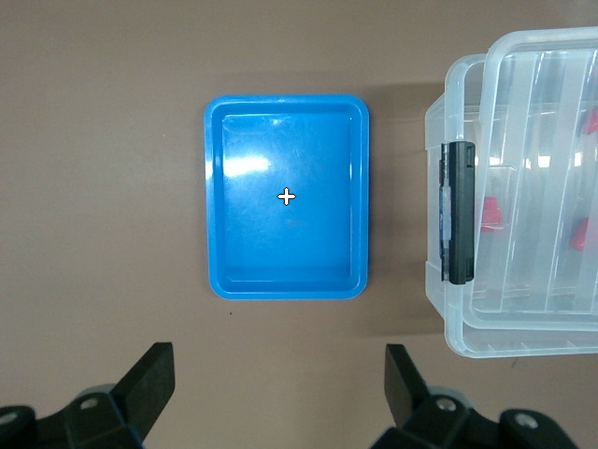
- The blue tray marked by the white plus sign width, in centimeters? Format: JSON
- {"result_cm": 26.4}
